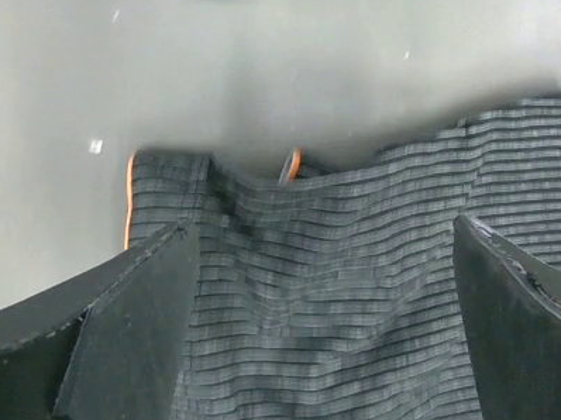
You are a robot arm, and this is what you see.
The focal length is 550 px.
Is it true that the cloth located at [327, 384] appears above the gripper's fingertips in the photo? no
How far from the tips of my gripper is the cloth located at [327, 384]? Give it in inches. roughly 3.6 inches
